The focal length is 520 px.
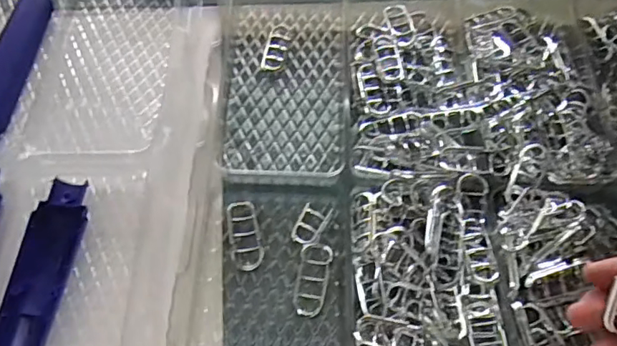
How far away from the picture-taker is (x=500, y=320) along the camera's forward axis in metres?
0.337

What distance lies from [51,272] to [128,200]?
0.240 feet

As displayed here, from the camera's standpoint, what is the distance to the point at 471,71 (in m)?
0.440

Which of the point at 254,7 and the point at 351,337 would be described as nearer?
the point at 351,337

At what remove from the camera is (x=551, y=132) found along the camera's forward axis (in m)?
0.411

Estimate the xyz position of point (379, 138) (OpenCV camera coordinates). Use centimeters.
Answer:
(5.8, -2.8, 42.3)

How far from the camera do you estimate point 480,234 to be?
377 millimetres

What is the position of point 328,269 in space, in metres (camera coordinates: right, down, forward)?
(0.014, 0.069, 0.370)

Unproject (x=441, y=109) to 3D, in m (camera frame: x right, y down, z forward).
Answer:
(0.109, -0.052, 0.423)

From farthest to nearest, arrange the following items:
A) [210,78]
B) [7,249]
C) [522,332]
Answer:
1. [210,78]
2. [7,249]
3. [522,332]

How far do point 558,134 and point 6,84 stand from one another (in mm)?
463

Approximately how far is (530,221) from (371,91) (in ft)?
0.542

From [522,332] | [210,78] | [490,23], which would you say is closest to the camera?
[522,332]

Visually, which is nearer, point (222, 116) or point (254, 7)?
point (222, 116)

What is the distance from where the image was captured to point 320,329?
35.5cm

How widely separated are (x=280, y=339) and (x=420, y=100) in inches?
8.81

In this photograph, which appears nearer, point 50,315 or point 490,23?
point 50,315

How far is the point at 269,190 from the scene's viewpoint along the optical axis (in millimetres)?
404

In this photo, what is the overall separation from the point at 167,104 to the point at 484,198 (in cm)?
25.9

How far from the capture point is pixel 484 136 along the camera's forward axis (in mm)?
407

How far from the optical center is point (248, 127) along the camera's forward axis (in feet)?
1.430

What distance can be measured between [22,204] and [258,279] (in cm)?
19.0

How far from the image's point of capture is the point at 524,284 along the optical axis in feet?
1.158
